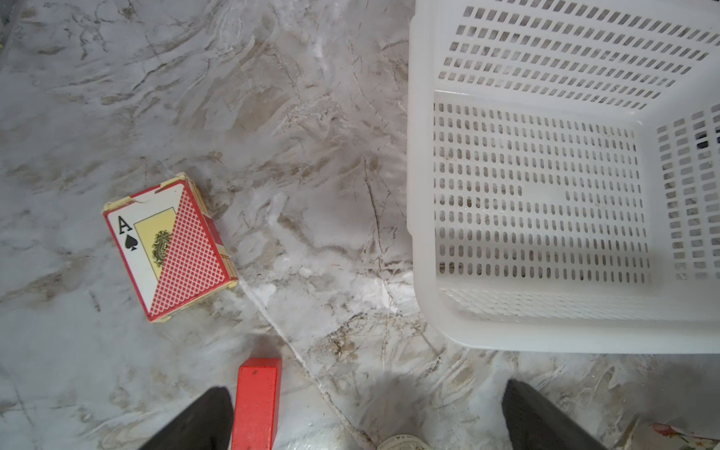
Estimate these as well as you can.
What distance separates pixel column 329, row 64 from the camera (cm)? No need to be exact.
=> 30 cm.
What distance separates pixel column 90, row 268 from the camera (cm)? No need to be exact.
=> 23 cm.
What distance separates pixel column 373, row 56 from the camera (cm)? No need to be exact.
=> 30 cm.
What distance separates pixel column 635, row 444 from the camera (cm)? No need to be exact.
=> 26 cm.
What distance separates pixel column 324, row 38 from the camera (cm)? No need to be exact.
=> 30 cm.
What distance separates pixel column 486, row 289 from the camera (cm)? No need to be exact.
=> 26 cm.
